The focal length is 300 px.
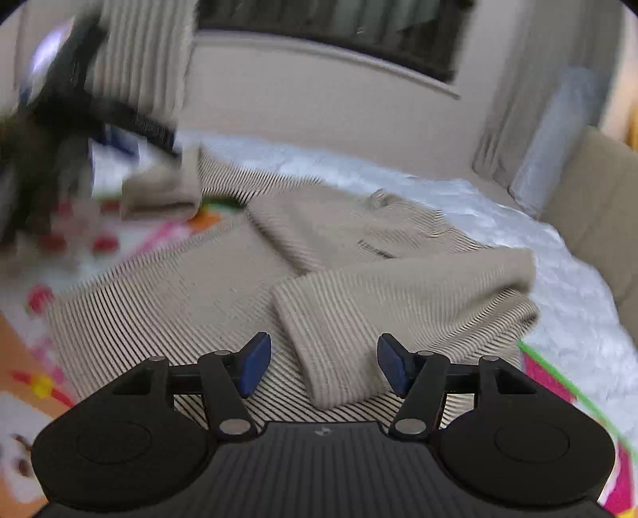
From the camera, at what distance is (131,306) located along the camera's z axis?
16.7 centimetres

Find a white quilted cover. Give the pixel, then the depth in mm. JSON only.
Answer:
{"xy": [518, 223], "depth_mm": 568}

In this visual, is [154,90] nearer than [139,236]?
No

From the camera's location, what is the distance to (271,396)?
0.131 meters

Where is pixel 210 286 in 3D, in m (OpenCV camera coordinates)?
(-0.073, 0.011, 0.183)

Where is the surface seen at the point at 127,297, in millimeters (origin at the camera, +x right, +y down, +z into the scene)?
(-133, 19, 171)

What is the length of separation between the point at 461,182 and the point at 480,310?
1.547ft

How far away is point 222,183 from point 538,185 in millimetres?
1440

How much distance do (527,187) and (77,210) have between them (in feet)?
5.179

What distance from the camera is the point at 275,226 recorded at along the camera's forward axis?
9.68 inches

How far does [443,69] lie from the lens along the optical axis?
1134mm

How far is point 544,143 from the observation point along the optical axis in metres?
1.025

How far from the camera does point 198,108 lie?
3.638 ft

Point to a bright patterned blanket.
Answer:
(36, 383)

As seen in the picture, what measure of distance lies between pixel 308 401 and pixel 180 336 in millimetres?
82

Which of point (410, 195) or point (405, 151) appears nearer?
point (410, 195)

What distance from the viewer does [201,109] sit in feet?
3.654

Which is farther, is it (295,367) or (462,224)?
(462,224)

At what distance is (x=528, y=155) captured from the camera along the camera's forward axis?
3.609 ft

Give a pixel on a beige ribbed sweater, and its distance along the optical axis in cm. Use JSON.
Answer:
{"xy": [199, 295], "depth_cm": 17.7}
